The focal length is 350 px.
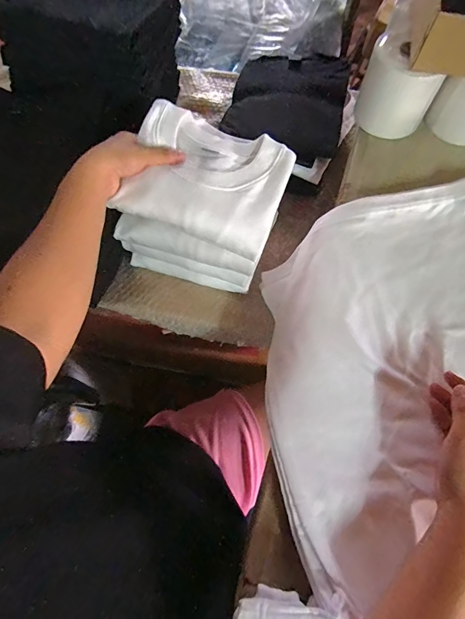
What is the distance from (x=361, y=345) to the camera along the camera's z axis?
0.422 m

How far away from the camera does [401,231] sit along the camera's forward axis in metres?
0.483

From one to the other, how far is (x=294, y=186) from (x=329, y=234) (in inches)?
8.05

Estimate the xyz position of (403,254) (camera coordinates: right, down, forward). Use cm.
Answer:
(23.0, -7.4, 47.3)

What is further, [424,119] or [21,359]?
[424,119]

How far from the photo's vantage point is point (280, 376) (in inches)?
16.71

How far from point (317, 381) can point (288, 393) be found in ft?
0.118

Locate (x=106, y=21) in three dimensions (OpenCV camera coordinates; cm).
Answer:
(-17.8, -40.8, 49.8)

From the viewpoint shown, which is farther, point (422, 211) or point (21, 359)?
point (422, 211)

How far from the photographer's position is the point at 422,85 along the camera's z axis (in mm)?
492

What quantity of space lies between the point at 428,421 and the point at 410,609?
17.7 cm

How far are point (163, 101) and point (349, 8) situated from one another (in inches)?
38.44

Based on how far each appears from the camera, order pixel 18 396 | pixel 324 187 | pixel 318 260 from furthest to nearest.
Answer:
pixel 324 187 → pixel 318 260 → pixel 18 396

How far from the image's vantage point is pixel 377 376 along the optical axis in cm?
41.1

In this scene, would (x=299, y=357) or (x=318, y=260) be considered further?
(x=318, y=260)

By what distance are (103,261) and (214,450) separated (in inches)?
13.71

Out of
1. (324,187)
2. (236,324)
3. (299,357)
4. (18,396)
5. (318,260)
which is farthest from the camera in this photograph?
(324,187)

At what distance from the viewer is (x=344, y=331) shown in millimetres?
427

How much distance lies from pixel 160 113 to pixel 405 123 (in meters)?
0.374

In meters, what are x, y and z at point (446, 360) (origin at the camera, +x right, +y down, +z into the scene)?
(0.258, 0.061, 0.423)

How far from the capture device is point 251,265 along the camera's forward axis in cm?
47.9

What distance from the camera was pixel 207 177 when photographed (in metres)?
0.458

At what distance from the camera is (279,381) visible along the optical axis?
0.421m
